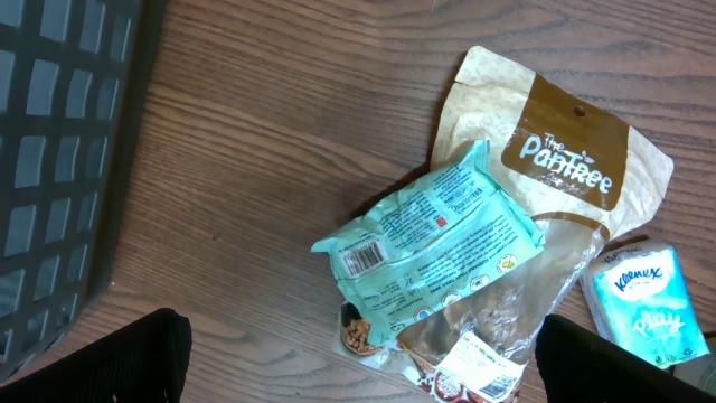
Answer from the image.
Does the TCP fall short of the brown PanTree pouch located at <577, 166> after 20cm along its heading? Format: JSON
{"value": false}
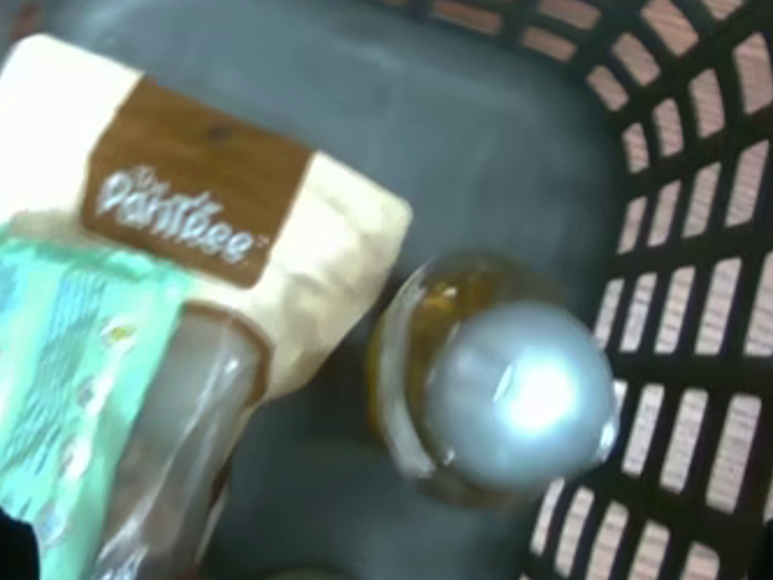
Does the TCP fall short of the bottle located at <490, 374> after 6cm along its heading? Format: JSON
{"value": false}
